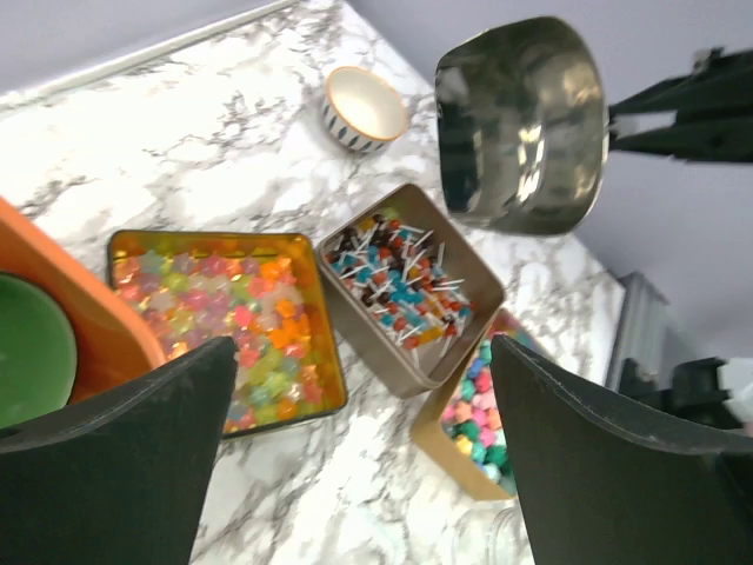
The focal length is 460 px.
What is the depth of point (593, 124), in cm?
28.6
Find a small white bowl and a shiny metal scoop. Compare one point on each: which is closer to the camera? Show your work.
Small white bowl: at (365, 114), depth ≈ 60.9 cm
Shiny metal scoop: at (521, 106), depth ≈ 29.5 cm
Depths: 29.5 < 60.9
Closer: shiny metal scoop
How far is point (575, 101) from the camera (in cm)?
28.4
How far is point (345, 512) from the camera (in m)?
0.41
